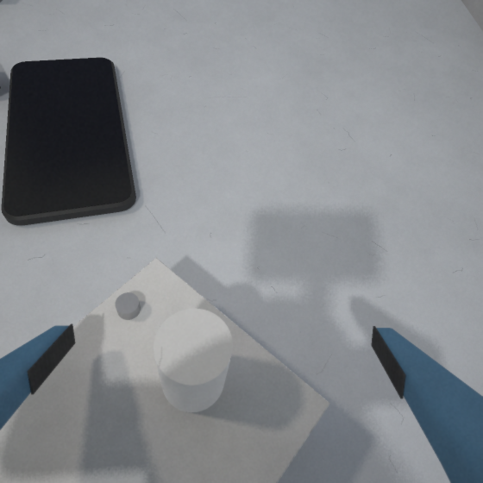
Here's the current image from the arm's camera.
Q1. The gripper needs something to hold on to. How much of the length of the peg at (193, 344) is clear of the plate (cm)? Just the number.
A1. 3.7

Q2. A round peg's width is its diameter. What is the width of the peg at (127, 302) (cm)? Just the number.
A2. 0.9

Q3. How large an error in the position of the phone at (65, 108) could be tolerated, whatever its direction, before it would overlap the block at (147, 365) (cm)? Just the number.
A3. 6.3

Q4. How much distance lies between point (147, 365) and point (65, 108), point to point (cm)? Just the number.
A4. 20.8

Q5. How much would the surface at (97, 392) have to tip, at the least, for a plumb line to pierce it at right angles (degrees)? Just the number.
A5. 0

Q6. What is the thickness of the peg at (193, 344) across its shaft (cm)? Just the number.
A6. 2.4

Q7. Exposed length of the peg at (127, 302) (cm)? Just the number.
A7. 0.6

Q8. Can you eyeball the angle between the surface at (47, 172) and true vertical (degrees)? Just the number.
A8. 90

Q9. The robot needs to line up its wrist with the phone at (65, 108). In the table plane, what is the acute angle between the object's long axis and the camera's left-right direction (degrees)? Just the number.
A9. 75

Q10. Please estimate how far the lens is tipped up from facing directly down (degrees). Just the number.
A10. 35

